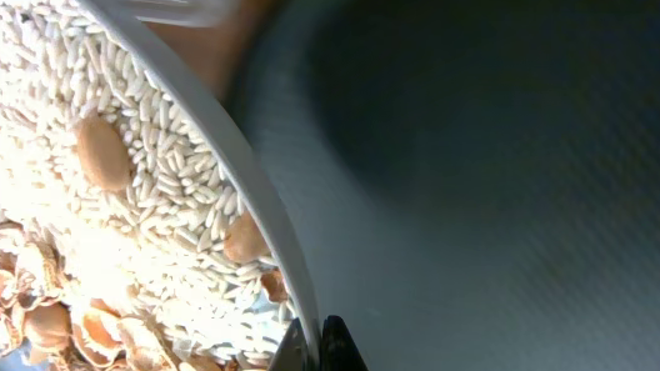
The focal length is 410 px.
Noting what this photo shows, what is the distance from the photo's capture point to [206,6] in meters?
0.211

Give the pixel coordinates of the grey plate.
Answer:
(261,212)

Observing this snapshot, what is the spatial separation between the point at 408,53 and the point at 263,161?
0.309ft

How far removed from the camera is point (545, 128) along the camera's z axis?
16.1 cm

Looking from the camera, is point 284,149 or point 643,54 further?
point 284,149

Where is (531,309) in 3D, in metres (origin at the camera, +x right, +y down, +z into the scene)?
(0.090, 0.055, 0.181)

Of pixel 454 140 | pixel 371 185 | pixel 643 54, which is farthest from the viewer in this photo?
pixel 371 185

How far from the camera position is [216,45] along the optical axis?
215 mm

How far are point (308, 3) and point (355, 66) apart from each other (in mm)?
36

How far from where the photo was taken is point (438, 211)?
18.9 cm

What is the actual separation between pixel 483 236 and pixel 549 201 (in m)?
0.031

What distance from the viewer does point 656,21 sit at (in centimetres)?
13.8

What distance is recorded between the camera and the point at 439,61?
0.170 metres

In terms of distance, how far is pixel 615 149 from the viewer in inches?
6.01

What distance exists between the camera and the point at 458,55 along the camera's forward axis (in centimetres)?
16.7

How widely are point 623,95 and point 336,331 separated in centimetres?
13.8

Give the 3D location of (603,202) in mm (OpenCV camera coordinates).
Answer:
(107, 7, 159)
